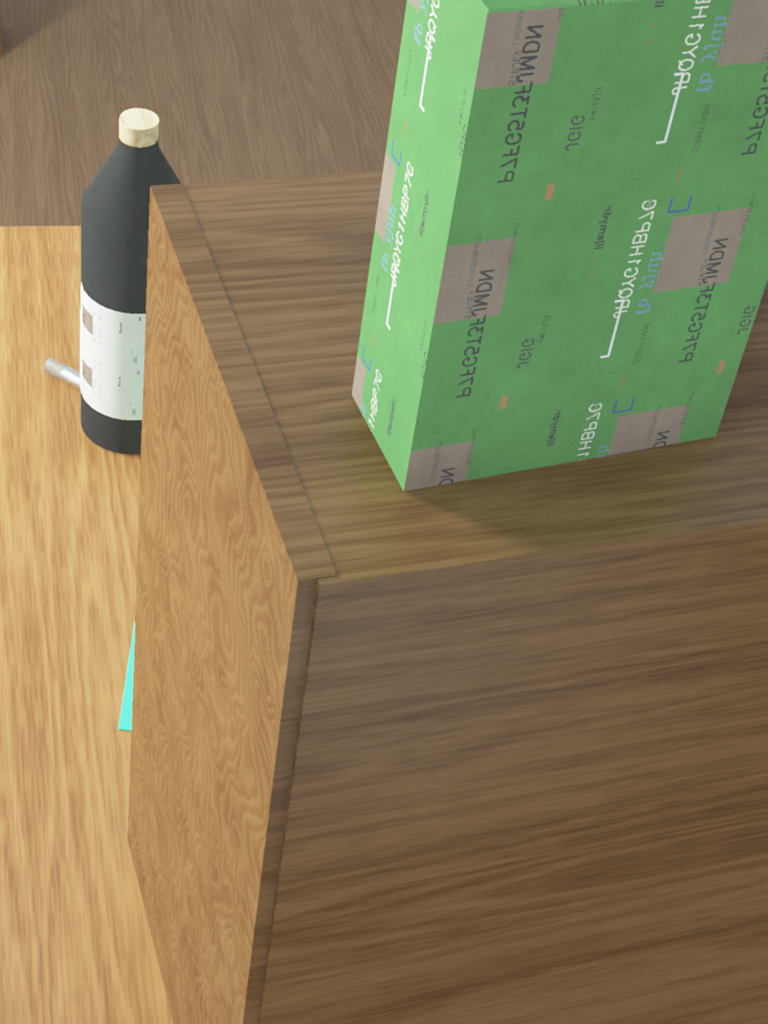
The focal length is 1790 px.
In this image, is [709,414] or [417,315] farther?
[709,414]

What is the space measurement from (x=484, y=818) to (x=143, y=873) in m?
0.424

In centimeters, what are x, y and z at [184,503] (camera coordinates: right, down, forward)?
(-10.2, -0.4, 91.9)

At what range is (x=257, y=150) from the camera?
313.8 centimetres

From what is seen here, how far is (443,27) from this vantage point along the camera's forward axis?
2.103ft

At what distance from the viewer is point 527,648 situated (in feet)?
2.579

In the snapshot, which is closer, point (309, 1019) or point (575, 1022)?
point (309, 1019)

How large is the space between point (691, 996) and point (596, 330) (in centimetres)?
51.6

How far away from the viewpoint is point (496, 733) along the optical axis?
2.705 ft

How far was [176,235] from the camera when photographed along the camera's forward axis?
0.871 metres

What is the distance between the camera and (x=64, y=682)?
1378 mm

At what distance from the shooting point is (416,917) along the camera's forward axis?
918 millimetres

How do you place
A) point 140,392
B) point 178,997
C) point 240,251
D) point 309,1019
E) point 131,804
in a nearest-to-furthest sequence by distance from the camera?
point 240,251, point 309,1019, point 178,997, point 131,804, point 140,392

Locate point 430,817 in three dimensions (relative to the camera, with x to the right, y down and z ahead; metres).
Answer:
(0.022, 0.146, 0.857)

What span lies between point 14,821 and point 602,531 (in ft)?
2.192

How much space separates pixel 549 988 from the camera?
1018 millimetres

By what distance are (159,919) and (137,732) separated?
12.6cm
